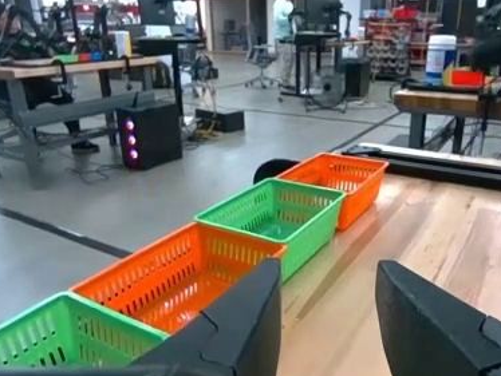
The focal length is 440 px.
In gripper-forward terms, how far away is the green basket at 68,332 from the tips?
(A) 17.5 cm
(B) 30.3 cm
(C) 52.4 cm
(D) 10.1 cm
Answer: A
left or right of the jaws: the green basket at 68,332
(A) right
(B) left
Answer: B
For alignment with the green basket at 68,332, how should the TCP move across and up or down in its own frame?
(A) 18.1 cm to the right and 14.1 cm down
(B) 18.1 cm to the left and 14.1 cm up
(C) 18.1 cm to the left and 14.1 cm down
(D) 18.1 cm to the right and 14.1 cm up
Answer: C
